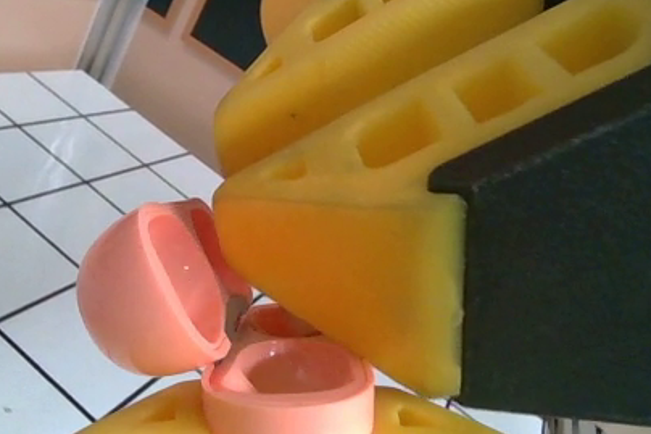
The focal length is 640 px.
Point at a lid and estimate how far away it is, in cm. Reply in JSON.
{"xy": [160, 289], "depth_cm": 7.1}
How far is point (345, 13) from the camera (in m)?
0.114
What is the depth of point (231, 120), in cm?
10.8
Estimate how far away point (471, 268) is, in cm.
6.8
